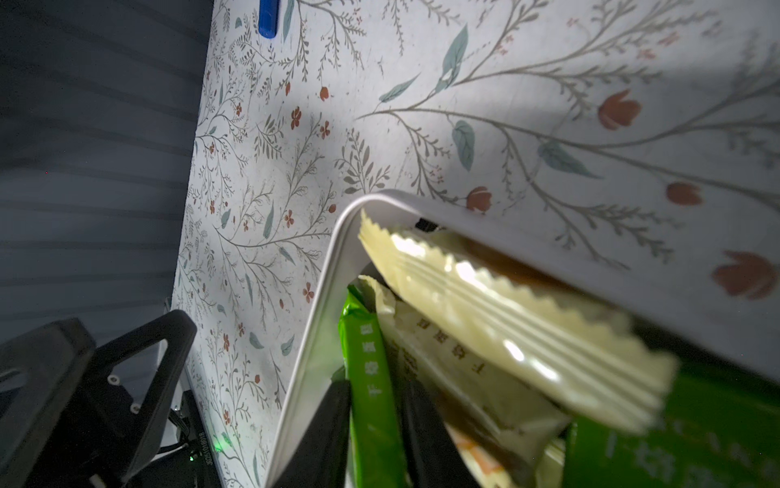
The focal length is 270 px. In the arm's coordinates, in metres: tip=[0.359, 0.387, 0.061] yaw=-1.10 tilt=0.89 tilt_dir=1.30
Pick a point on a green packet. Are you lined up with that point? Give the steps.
Green packet: at (369, 380)
Where the gripper would land if it went straight down: (450, 358)
Offset right in the image ~ 0.004 m
Offset up in the image ~ 0.007 m, ignoring height (the point only appears below the landing spot because of the viewpoint)
Image right, in the arm's axes = (cos(yaw), sin(yaw)) = (cos(-1.10), sin(-1.10)) = (0.454, -0.891)
Image up, in the arm's axes = (-sin(yaw), cos(yaw)) = (0.891, 0.454)
Move = offset right * image right + offset up * image up = 0.004 * (0.454, -0.891) + 0.007 * (0.891, 0.454) = (0.008, 0.000) m
New position = tip + move = (0.359, 0.387) + (0.008, 0.000) = (0.367, 0.387) m
Distance to move = sqrt(0.008**2 + 0.000**2) = 0.008 m
Lined up (within 0.02 m)? 0.008 < 0.02, so yes
